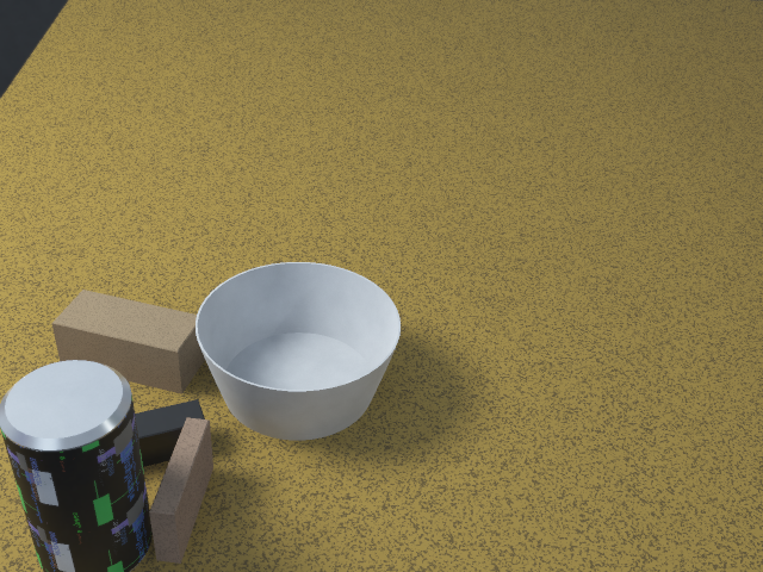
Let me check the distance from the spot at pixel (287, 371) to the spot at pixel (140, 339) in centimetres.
11.0

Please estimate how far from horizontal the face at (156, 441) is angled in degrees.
89

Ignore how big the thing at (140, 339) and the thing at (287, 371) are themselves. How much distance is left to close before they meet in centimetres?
1.0

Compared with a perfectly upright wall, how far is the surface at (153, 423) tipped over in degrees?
90

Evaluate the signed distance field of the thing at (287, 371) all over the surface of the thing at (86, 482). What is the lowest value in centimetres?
7.9

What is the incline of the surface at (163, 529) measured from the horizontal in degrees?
90

